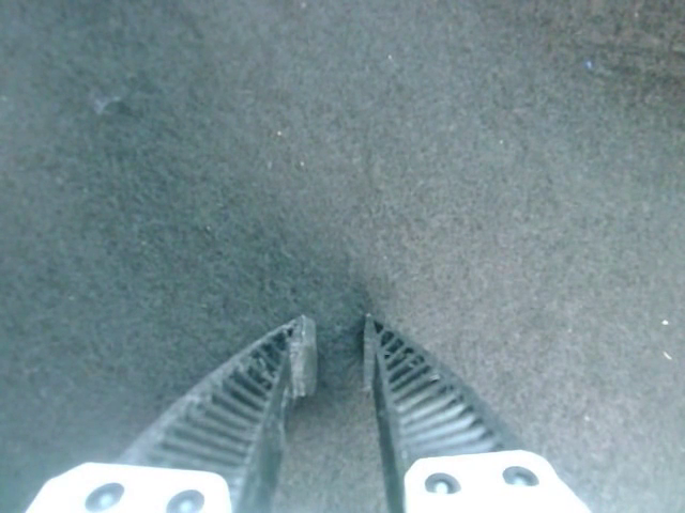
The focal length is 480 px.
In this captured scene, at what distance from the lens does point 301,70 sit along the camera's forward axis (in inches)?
5.79

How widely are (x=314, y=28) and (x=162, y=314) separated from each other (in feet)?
0.317

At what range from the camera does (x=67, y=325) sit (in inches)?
5.54

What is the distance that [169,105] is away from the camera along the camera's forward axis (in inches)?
5.74

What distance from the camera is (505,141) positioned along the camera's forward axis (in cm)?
14.9

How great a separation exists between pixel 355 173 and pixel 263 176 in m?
0.028

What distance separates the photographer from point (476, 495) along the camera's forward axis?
7.6 centimetres

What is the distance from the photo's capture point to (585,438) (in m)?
0.153

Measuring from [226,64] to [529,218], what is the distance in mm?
103

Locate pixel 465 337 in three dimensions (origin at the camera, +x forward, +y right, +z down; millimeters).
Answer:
(149, 33, 25)

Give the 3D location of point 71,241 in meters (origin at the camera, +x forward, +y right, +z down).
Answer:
(0.141, -0.083, -0.005)

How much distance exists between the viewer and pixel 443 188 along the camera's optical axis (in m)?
0.148

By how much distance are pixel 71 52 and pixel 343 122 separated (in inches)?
3.19

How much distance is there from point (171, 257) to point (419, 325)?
77 mm

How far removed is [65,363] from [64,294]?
0.067 ft

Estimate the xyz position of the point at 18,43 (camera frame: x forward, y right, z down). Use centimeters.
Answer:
(13.7, -9.7, -6.1)

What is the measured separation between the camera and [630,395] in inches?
6.03

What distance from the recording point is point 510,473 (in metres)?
0.082
